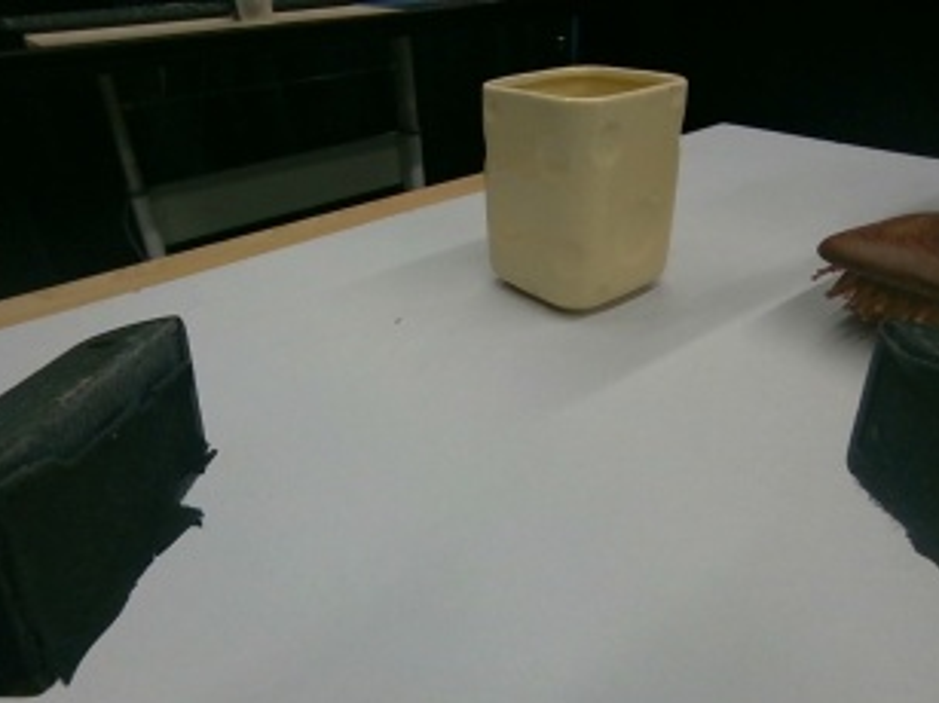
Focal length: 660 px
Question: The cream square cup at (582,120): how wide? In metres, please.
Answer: Close to 0.10 metres.

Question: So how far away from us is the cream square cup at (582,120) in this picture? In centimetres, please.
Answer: I'd say 29 centimetres.

